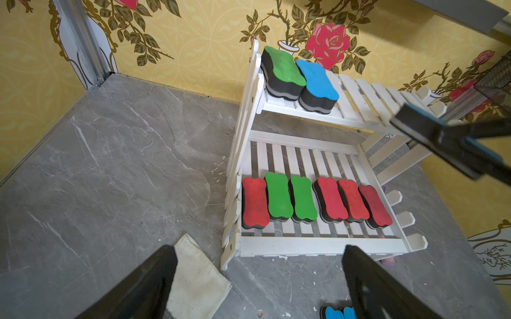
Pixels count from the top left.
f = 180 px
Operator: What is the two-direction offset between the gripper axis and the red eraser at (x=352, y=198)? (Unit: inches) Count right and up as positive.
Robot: [6.5, -4.4]
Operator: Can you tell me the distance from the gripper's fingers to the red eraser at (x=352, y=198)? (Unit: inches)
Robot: 10.5
